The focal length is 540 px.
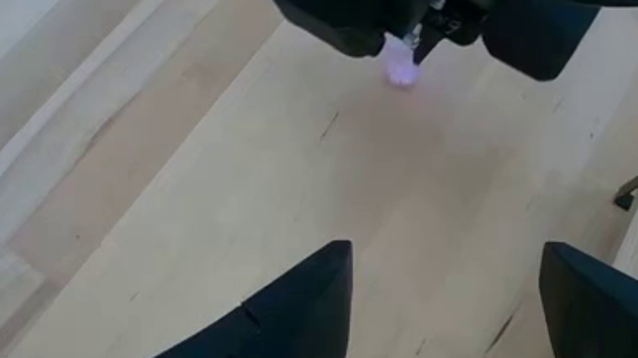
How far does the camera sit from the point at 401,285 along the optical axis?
1.094 ft

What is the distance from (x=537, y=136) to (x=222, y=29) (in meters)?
0.236

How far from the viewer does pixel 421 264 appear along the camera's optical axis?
0.336 m

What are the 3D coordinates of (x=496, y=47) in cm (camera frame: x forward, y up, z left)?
(22.8, 5.8, -7.8)

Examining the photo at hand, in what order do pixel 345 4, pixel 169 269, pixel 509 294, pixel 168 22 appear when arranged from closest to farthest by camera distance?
pixel 345 4 < pixel 509 294 < pixel 169 269 < pixel 168 22

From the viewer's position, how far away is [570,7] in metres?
0.210

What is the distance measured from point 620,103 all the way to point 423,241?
0.175 meters

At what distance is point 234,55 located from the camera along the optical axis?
15.42 inches

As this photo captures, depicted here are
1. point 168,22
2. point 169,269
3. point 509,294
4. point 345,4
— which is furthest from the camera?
point 168,22

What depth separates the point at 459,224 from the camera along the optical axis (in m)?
0.341

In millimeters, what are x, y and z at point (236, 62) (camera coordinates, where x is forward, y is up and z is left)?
(390, 82, 57)

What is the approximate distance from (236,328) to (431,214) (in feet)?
0.941

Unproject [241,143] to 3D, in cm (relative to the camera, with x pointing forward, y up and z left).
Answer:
(37.1, 2.4, 5.1)

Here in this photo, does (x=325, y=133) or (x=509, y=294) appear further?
(x=325, y=133)

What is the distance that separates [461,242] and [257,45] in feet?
0.653

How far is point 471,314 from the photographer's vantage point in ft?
1.062

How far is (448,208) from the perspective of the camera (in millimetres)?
345

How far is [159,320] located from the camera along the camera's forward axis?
1.120 ft

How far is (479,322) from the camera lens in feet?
1.056

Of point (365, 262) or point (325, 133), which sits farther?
point (325, 133)

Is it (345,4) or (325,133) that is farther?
(325,133)

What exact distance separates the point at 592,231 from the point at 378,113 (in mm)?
164

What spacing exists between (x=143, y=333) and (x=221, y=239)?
71mm
